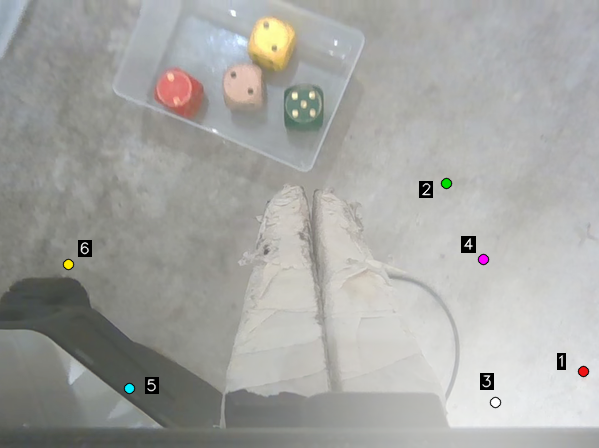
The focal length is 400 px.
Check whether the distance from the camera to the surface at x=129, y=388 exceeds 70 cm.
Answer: No.
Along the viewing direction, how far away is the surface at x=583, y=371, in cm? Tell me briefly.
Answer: Around 57.6 cm.
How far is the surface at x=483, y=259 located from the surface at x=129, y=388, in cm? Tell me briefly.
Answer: Approximately 46.8 cm.
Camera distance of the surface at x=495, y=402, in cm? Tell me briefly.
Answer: Approximately 57.5 cm.
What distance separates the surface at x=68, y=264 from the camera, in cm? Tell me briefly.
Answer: Maybe 55.6 cm.
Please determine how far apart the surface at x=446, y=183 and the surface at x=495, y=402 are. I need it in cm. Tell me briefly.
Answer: ~31.5 cm
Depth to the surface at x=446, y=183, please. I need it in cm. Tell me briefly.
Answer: 55.7 cm.
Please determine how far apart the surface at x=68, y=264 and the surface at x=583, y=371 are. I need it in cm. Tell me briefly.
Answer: roughly 74.2 cm
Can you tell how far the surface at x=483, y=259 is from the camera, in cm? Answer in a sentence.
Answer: The camera is 56.3 cm from the surface at x=483, y=259.
